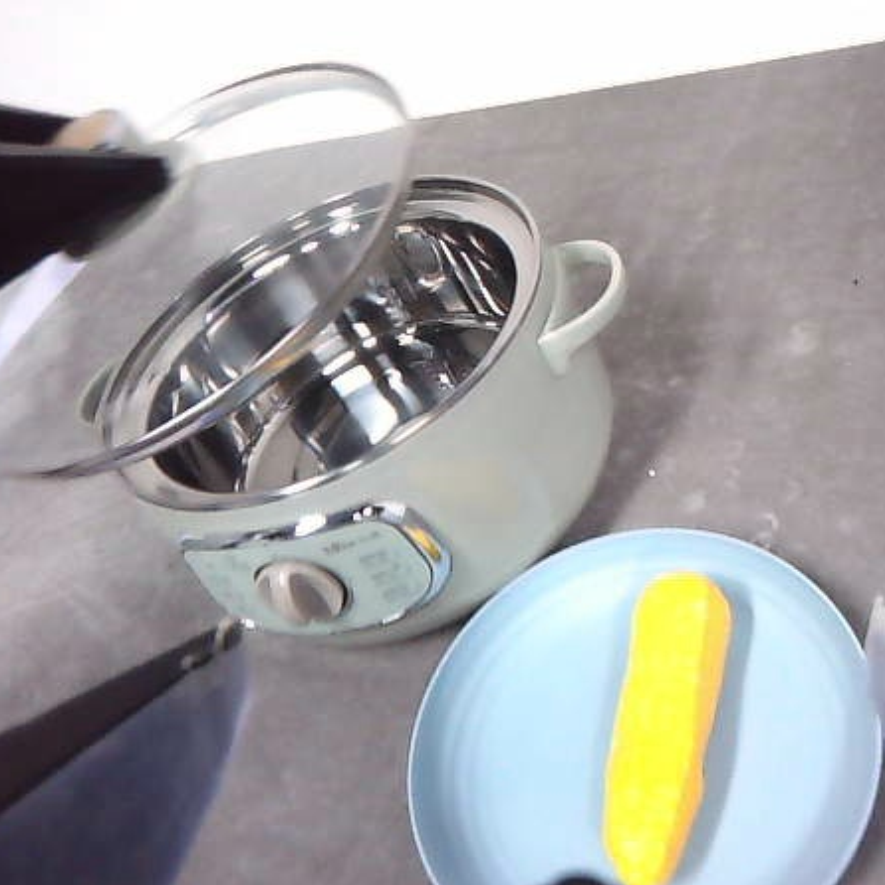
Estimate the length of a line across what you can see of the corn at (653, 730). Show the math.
True size ≈ 3.8 cm
Edges: (614, 724), (708, 740)
Apparent size = √((708 − 614)² + (740 − 724)²) = 95 px
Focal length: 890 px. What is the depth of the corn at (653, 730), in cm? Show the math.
Distance = focal length × true size ÷ apparent size = 890 × 3.8 ÷ 95 = 35.6 cm
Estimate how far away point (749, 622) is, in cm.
40.8
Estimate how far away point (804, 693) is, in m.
0.378
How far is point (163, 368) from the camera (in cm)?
48.8
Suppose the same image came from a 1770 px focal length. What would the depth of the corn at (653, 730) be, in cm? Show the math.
Distance = focal length × true size ÷ apparent size = 1770 × 3.8 ÷ 95 = 70.8 cm
